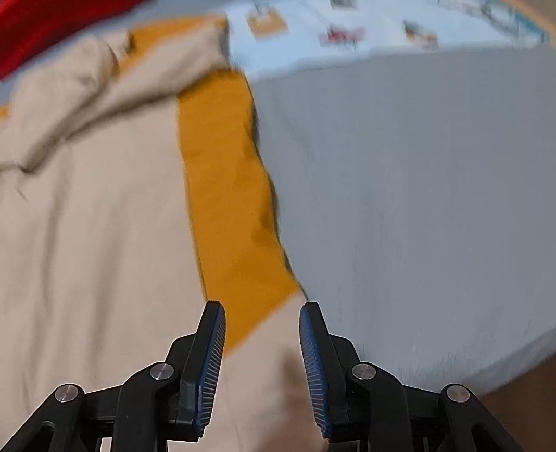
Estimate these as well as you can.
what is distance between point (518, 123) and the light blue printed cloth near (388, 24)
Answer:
approx. 28 cm
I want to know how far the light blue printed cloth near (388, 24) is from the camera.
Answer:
approx. 45 cm
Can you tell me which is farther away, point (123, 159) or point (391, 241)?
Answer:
point (123, 159)
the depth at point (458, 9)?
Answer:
approx. 47 cm
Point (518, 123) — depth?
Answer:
approx. 31 cm
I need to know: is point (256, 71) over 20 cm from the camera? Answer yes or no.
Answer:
yes
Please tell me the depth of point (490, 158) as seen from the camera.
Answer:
approx. 29 cm
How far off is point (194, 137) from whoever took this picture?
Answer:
approx. 34 cm
